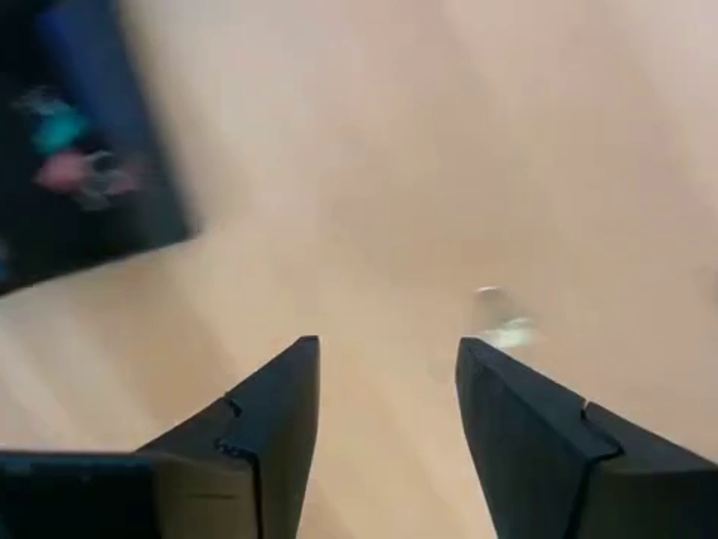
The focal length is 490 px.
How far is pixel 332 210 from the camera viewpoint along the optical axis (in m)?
0.188

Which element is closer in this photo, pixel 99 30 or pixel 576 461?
pixel 576 461

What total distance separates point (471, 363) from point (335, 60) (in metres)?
0.131

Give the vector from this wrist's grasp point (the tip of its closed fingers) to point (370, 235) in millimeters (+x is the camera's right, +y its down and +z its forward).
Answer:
(-3, -33, 79)

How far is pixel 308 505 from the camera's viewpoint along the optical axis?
0.209 metres

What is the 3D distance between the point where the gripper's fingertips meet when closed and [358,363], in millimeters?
90

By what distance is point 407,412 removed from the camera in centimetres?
19.9

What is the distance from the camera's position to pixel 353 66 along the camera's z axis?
0.587 feet

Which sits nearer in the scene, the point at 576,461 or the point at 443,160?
the point at 576,461

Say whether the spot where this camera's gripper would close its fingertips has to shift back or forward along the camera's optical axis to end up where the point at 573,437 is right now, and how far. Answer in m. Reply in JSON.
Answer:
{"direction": "back", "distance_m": 0.048}

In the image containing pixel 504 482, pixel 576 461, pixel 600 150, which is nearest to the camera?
pixel 576 461

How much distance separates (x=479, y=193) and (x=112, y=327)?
16.0 cm

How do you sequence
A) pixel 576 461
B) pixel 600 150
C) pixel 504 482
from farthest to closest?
1. pixel 600 150
2. pixel 504 482
3. pixel 576 461

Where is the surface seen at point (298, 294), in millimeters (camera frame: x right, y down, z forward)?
(-25, 10, 194)

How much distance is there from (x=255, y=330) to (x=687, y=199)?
17.1cm

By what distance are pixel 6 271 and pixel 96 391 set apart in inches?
2.45

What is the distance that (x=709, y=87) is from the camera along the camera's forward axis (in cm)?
17.1

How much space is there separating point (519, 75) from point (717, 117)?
0.070m

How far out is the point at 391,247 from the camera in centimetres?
18.9

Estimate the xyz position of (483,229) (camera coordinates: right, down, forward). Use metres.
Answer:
(0.047, -0.015, 0.185)

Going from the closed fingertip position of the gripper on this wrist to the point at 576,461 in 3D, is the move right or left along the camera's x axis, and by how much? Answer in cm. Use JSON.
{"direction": "right", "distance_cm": 1.9}

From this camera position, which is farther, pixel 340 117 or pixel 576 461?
pixel 340 117

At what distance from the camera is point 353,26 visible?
0.579ft

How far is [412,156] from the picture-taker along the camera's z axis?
0.599ft

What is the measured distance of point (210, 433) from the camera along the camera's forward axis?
6.3 cm

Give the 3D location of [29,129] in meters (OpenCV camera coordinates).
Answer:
(-0.128, -0.054, 0.183)
